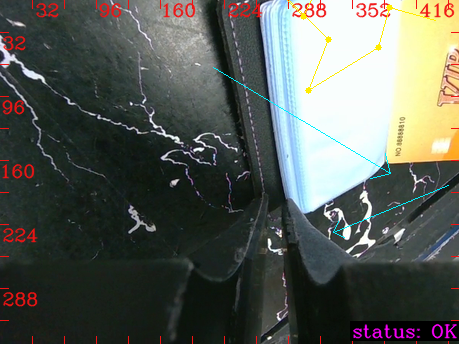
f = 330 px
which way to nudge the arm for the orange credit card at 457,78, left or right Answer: right
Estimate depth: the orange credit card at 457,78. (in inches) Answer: 5.7 in
